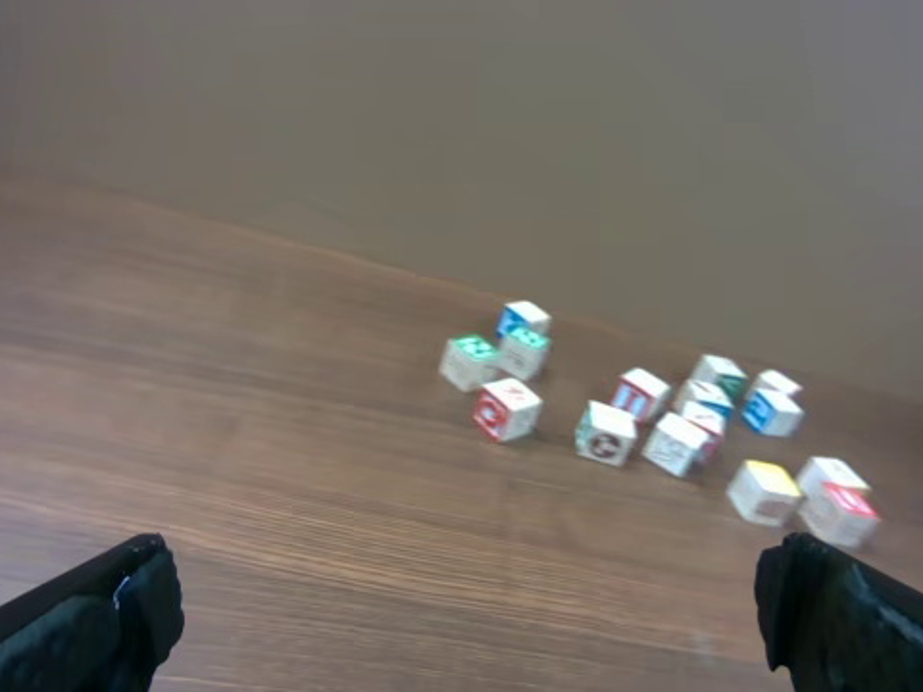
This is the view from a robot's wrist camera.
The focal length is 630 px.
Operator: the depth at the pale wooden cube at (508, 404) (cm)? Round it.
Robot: 41 centimetres.
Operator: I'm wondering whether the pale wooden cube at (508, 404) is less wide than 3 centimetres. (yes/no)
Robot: No.
